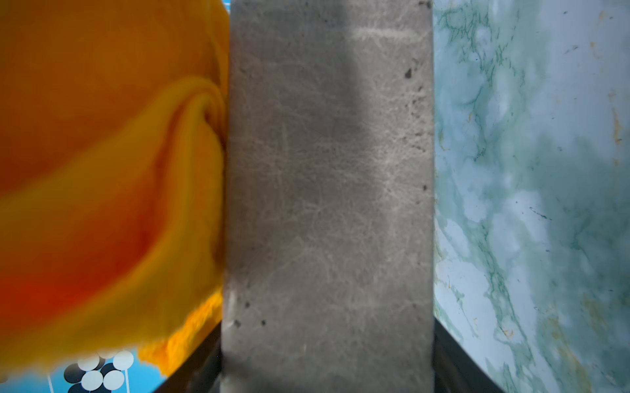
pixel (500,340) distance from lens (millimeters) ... 214
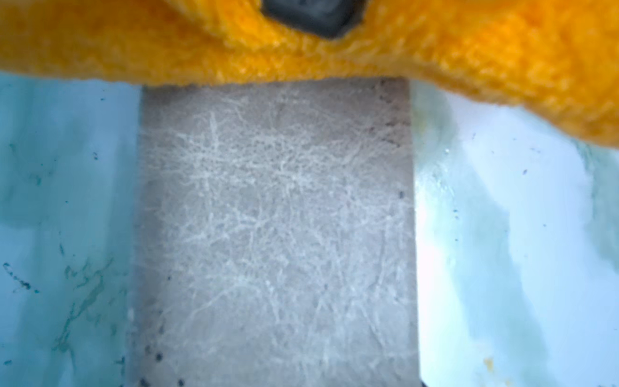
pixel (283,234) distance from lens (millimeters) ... 67
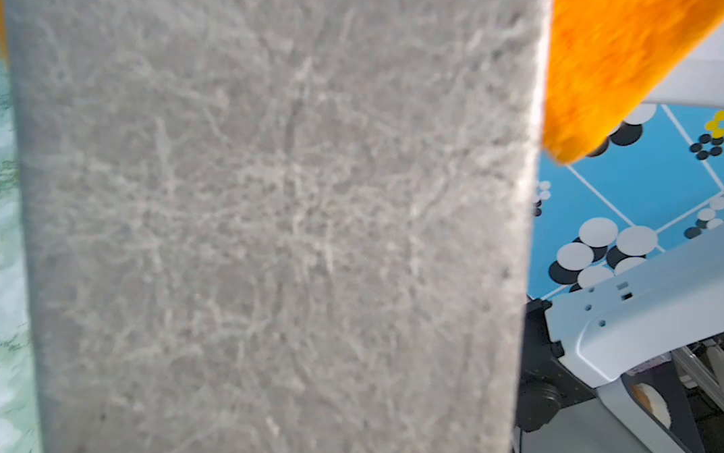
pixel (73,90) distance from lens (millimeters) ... 47
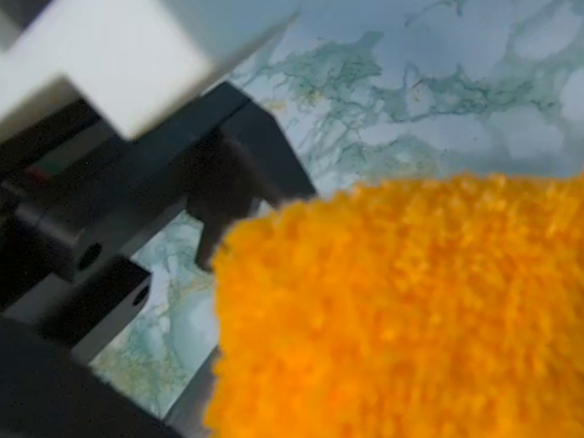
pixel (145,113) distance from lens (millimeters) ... 104
